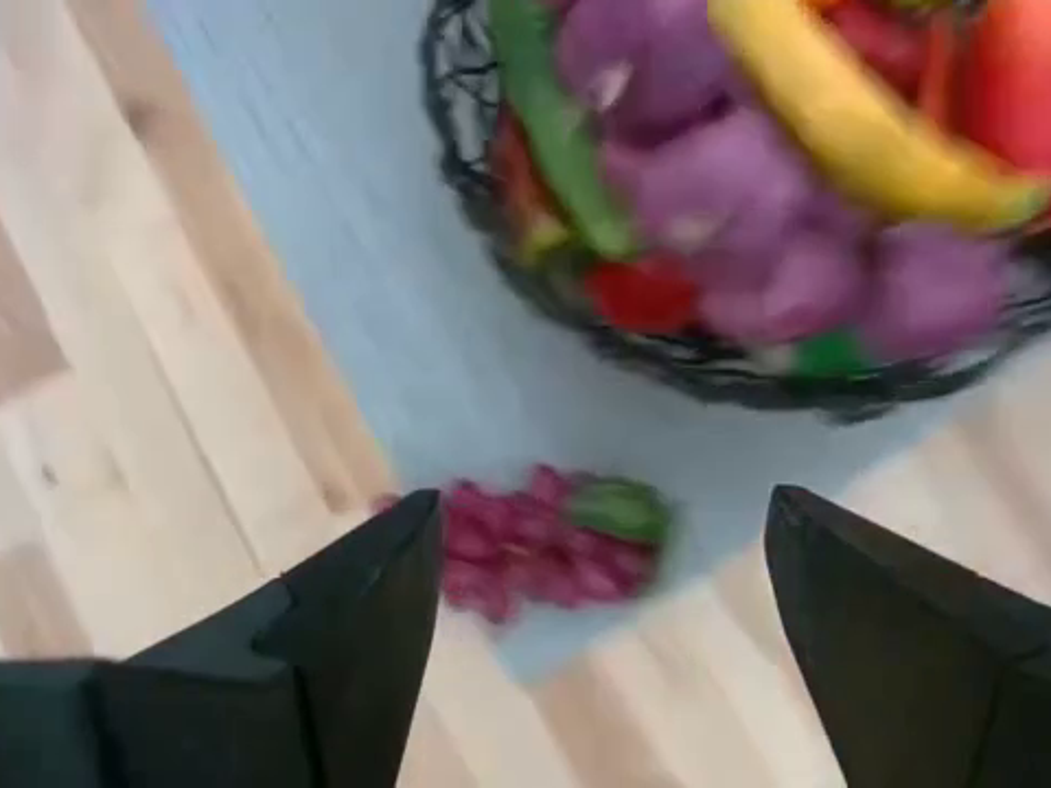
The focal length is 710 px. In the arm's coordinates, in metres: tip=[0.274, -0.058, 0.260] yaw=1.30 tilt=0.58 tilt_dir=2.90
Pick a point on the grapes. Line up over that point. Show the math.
Grapes: pixel (533, 537)
Spot straight below the gripper: (565, 542)
Gap right in the image ~ -0.016 m
Gap up in the image ~ 0.003 m
Image right, in the arm's axes = (cos(yaw), sin(yaw)) = (cos(1.30), sin(1.30)) = (0.267, 0.964)
Image up, in the arm's axes = (-sin(yaw), cos(yaw)) = (-0.964, 0.267)
Move = gap right * image right + gap up * image up = -0.016 * (0.267, 0.964) + 0.003 * (-0.964, 0.267) = (-0.007, -0.015) m
Goal = tip + move = (0.274, -0.058) + (-0.007, -0.015) = (0.267, -0.073) m
Distance to move = sqrt((-0.007)**2 + (-0.015)**2) = 0.017 m
Lined up already (within 0.02 m)? 0.017 < 0.02, so yes
